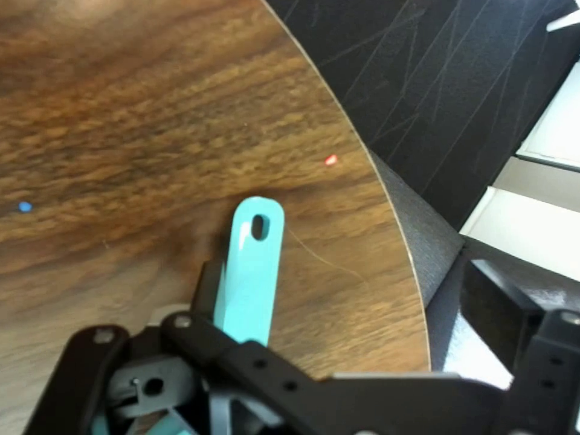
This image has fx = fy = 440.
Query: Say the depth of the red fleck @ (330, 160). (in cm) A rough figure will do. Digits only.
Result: 19
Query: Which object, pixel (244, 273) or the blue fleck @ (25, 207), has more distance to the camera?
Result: pixel (244, 273)
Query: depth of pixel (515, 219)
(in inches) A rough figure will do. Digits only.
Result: 66
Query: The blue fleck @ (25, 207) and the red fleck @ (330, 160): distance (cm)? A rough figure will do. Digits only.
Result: 12
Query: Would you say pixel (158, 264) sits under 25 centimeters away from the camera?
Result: Yes
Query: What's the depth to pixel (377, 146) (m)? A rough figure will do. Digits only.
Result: 1.47
